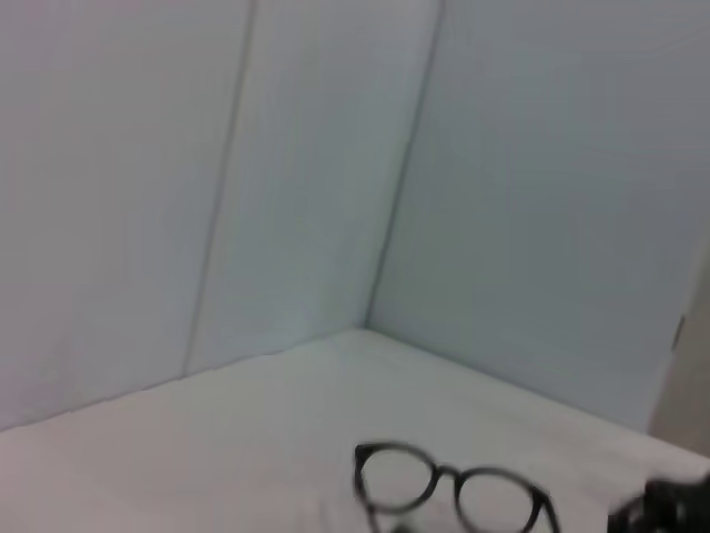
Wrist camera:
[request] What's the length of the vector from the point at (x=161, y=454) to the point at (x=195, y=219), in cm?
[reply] 19.8 cm
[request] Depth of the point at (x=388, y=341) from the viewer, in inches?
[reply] 37.2 in
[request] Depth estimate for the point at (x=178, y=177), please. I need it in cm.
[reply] 55.0 cm
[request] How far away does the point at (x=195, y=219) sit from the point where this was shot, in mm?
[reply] 586 mm
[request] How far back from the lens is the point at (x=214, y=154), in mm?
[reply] 582 mm
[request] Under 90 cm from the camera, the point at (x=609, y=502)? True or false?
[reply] true
